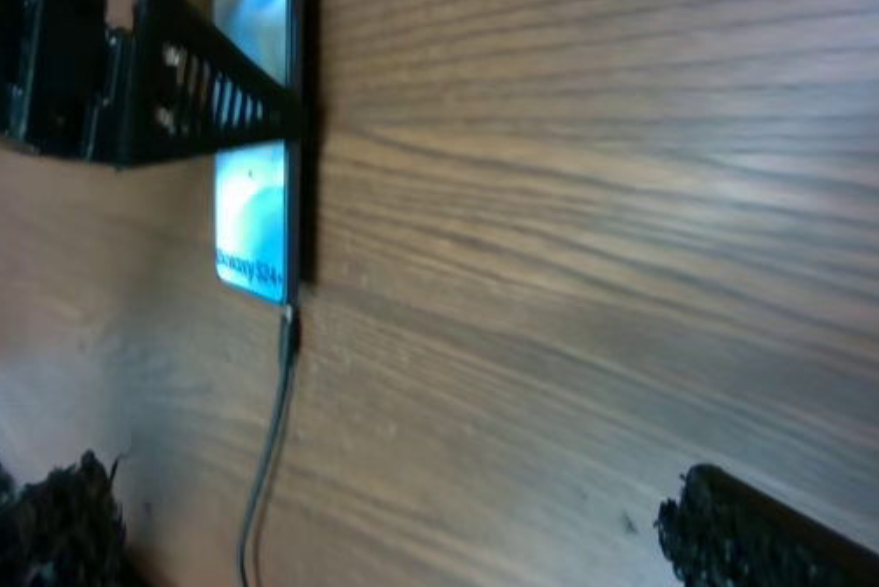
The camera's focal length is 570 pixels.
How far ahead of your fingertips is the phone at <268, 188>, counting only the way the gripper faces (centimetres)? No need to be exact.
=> 19 cm ahead.
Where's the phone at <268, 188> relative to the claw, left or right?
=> Looks like left.
